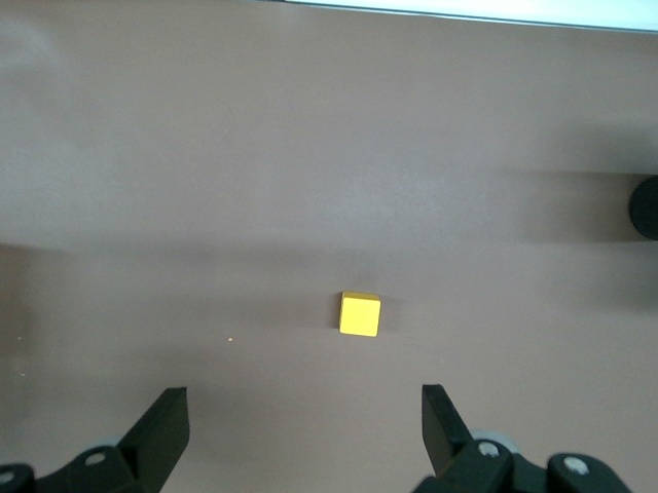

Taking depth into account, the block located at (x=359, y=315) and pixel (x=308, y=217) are 6 inches apart.
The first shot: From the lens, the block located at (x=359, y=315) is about 21 inches away.
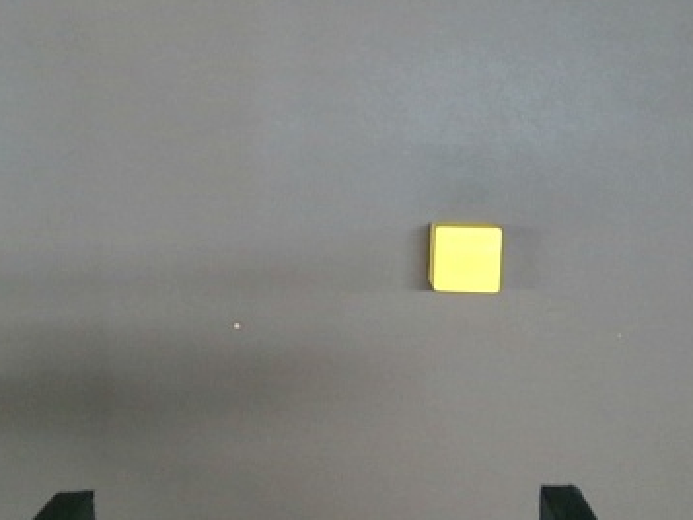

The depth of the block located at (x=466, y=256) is 22 inches.
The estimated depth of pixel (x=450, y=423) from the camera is 25 inches.
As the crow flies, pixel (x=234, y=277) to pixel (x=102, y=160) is 6 inches.
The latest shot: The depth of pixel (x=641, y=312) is 24 inches.
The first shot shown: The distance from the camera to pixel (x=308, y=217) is 22 inches.
